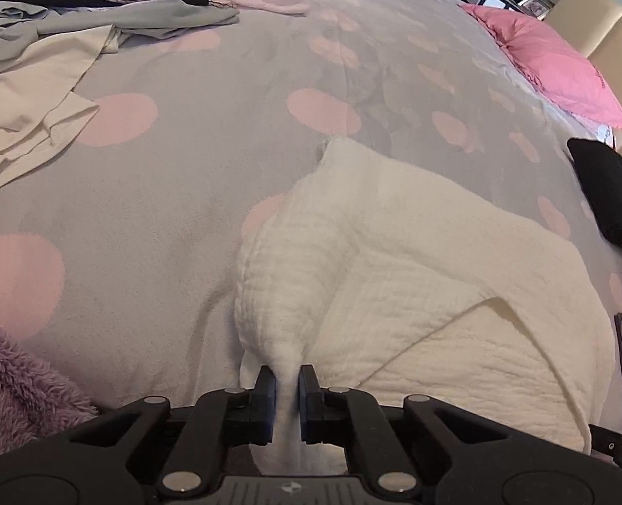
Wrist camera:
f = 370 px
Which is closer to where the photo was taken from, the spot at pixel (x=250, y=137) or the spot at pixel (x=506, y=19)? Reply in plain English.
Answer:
Going with the spot at pixel (x=250, y=137).
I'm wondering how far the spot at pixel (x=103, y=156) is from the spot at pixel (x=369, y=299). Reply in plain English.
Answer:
20.6 cm or so.
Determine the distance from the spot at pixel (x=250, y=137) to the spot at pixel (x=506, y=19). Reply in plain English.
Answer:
I'd say 137.0 cm.
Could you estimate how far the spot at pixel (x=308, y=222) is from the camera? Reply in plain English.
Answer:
It's about 17.3 cm away.
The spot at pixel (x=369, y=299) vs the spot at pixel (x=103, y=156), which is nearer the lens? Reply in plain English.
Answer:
Pretty sure it's the spot at pixel (x=369, y=299).
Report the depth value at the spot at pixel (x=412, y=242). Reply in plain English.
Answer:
20.3 cm.
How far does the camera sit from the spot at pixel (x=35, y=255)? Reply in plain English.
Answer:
Maybe 17.8 cm.
